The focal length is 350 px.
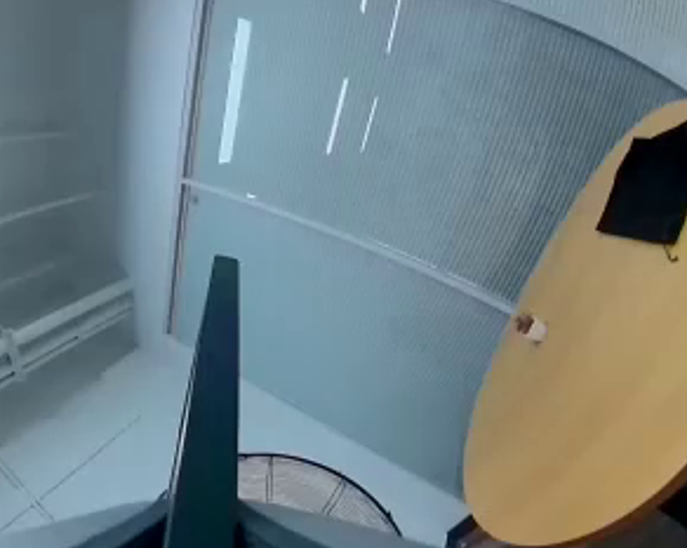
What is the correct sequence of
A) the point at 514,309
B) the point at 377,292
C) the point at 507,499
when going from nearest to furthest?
1. the point at 507,499
2. the point at 514,309
3. the point at 377,292

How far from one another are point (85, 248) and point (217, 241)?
1.274 metres

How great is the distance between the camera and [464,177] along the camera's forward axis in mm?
1564

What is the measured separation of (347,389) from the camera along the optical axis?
2054 millimetres

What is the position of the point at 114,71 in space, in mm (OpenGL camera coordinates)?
(-1263, 1313, -1757)

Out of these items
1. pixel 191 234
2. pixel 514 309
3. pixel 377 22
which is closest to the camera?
pixel 377 22

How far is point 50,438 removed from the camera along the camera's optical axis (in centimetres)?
147.0

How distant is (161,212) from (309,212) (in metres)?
0.952

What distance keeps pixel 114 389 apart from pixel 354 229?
187.8 centimetres

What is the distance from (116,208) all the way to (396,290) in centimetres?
185.2

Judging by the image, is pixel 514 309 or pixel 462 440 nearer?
pixel 514 309

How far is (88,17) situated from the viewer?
164.8 centimetres

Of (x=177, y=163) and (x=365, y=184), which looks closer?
(x=365, y=184)

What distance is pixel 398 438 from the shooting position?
2049 mm

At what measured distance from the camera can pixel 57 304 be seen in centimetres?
221.8

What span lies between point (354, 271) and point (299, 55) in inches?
40.70

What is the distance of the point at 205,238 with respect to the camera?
200.0 cm

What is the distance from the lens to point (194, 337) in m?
2.282

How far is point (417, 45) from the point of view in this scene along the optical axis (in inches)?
56.36

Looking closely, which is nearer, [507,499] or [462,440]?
[507,499]

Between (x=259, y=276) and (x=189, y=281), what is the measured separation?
529mm

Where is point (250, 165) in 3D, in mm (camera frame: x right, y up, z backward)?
(-444, 564, -1787)

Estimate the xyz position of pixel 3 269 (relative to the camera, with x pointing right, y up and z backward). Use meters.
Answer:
(-2.458, 0.128, -1.848)
